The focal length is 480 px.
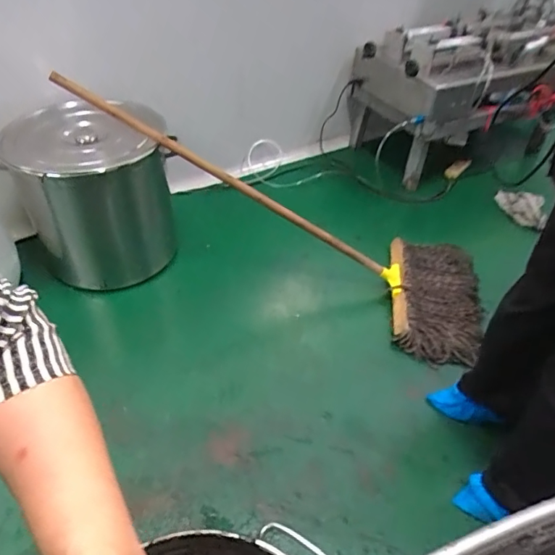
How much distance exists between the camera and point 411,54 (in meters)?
1.63

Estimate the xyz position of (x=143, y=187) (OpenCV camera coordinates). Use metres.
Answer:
(-0.423, -0.285, 1.514)

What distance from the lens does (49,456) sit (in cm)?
30.0

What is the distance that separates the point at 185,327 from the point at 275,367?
32.1 centimetres

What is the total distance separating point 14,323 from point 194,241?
1457mm

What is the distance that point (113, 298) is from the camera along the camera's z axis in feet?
4.95

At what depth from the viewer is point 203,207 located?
1781mm

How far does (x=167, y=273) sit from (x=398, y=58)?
111.0 centimetres

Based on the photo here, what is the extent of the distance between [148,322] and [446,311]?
0.92 m

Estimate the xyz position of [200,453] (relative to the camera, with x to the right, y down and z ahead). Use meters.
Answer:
(-0.188, 0.429, 1.169)

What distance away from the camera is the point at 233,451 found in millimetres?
1188

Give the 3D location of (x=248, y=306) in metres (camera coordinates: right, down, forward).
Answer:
(-0.099, 0.099, 1.656)

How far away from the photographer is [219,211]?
178.1 centimetres

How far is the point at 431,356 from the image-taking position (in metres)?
1.35

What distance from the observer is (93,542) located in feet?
0.86

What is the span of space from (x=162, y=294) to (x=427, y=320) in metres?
0.85

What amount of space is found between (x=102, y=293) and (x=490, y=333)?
3.615 ft

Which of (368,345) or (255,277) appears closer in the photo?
(368,345)

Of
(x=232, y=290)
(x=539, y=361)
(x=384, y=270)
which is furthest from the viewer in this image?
(x=232, y=290)

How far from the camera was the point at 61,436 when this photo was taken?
311 mm

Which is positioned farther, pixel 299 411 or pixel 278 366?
pixel 278 366

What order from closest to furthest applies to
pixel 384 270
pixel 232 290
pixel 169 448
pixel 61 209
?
1. pixel 169 448
2. pixel 61 209
3. pixel 384 270
4. pixel 232 290

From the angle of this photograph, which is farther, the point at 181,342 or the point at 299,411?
the point at 181,342
